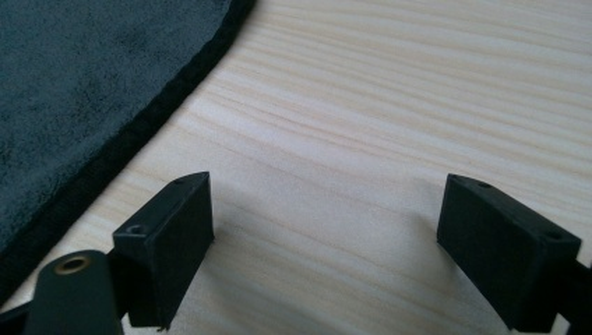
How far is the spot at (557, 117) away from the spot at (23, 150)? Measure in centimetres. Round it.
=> 22cm
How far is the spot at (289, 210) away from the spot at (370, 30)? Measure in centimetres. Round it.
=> 11cm
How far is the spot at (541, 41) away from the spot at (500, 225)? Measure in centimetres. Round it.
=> 14cm
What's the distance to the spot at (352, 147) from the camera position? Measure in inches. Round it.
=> 5in
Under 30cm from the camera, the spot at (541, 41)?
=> yep
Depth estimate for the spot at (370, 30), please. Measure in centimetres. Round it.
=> 16cm
